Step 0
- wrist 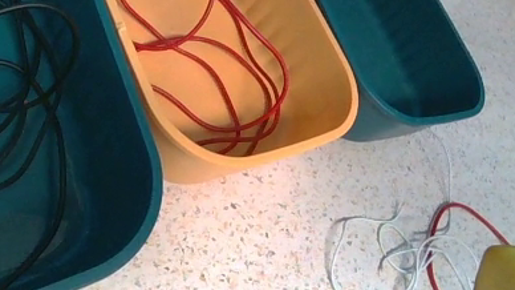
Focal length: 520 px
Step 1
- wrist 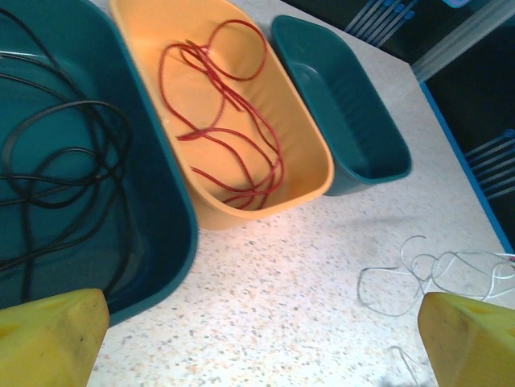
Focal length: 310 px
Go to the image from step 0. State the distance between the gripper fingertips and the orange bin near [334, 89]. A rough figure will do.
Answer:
~28 centimetres.
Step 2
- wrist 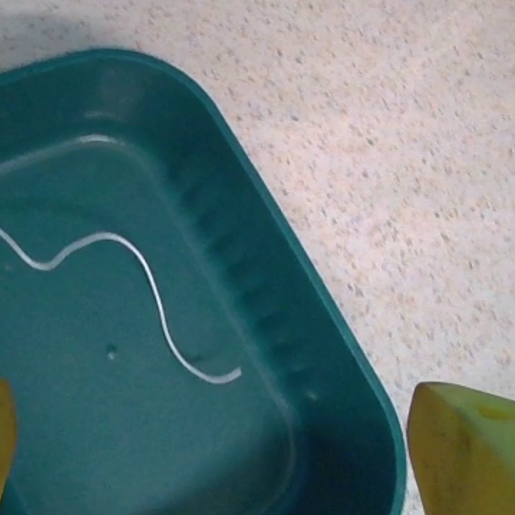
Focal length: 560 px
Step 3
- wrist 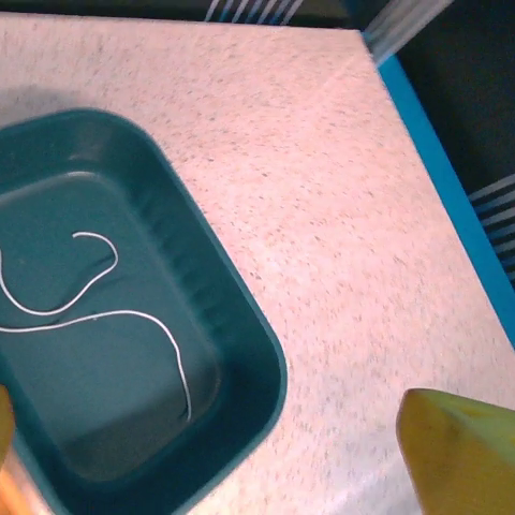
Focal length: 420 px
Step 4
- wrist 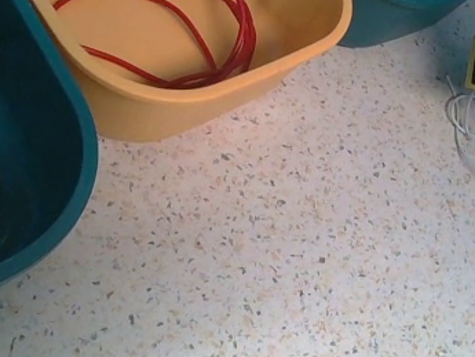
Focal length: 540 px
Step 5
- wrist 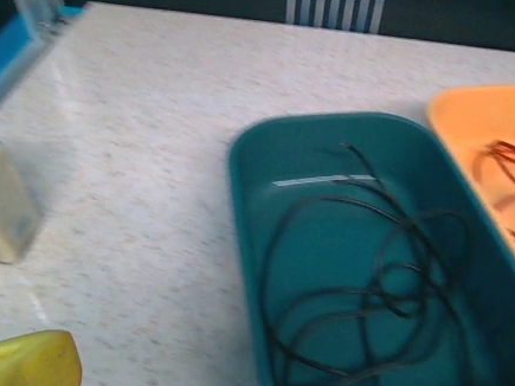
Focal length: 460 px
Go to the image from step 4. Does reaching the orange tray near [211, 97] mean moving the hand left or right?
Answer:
Left.
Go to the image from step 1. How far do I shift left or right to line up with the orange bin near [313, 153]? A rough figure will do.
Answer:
5 centimetres to the right.
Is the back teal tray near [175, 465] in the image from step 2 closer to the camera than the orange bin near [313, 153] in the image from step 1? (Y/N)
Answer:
Y.
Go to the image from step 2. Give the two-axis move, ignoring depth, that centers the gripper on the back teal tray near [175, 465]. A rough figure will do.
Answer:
2 centimetres to the left; 15 centimetres down.
